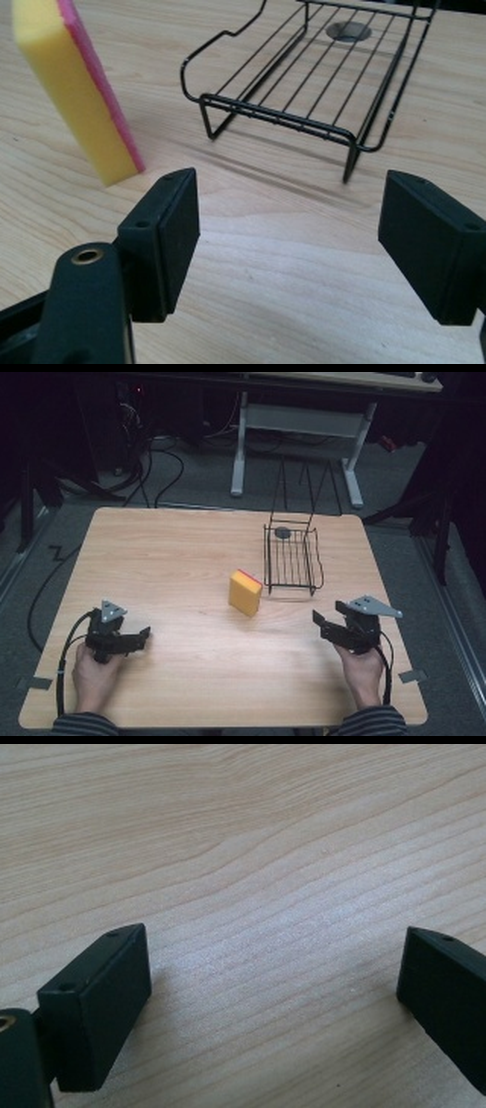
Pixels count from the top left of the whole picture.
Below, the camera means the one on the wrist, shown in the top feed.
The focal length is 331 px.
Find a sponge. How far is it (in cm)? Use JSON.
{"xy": [70, 91], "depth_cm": 17.9}
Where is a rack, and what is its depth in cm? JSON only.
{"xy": [313, 77], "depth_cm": 30.8}
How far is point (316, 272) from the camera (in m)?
0.184
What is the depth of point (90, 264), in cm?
6.4
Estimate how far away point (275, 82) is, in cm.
30.4
